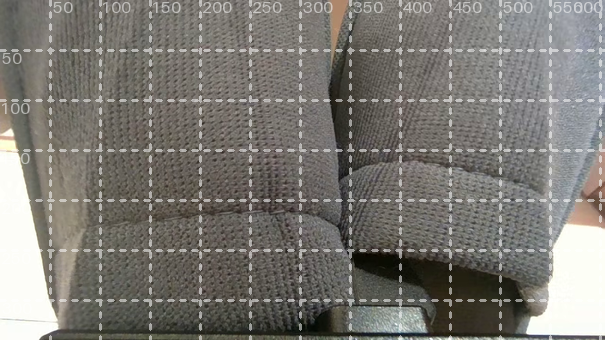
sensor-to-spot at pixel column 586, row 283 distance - 84cm
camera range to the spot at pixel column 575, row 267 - 87cm
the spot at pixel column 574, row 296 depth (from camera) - 81cm
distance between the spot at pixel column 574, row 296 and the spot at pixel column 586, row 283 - 7cm
